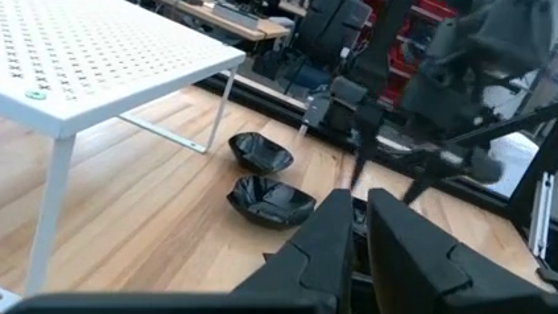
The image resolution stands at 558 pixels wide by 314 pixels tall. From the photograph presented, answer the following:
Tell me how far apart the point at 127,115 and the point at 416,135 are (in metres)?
0.367

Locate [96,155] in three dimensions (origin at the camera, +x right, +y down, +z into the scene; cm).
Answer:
(-18.8, -0.3, 46.6)

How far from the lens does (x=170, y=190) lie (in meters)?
0.453

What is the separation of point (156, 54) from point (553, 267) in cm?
70.7

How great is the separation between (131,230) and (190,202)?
8.0 cm

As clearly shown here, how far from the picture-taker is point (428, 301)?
6.3cm

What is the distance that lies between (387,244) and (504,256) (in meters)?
0.617

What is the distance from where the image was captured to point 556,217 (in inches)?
28.39

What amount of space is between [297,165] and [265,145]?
0.057 metres

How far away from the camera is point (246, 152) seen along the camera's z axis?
22.00 inches

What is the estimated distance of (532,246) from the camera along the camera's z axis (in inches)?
26.06

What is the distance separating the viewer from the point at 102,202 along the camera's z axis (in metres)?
0.398

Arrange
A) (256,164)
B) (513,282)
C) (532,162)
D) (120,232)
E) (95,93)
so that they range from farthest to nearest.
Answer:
(532,162), (256,164), (120,232), (95,93), (513,282)

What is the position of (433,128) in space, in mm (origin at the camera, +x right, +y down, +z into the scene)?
(143, -26, 384)

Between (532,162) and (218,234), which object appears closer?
(218,234)

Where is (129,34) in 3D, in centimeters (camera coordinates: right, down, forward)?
(-13.2, -11.0, 39.2)

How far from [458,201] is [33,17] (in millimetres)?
668

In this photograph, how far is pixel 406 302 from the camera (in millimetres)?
73

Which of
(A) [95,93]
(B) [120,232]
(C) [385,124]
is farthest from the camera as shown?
(C) [385,124]

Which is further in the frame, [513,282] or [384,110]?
[384,110]

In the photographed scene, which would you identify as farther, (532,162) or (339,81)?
(532,162)

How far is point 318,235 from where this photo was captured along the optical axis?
3.07 inches

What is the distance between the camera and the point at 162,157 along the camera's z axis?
0.507 meters
